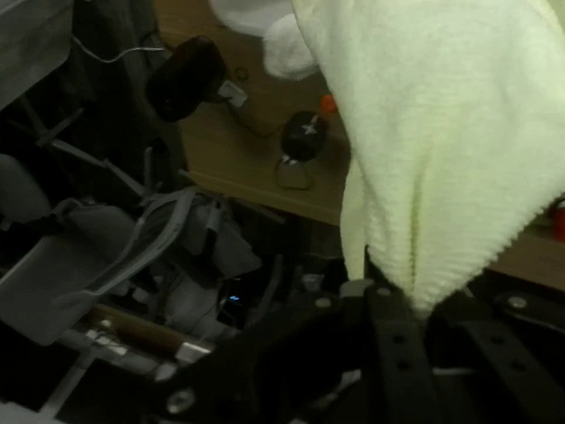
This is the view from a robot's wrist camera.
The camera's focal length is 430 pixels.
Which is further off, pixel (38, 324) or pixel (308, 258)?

Pixel (308, 258).

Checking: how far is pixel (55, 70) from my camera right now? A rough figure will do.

About 8 feet.

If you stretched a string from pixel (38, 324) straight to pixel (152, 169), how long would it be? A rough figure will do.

About 3 feet.

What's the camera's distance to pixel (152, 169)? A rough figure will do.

About 8 feet.

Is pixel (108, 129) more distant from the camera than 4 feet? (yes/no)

Yes.

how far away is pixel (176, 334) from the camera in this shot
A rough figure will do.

About 9 feet.

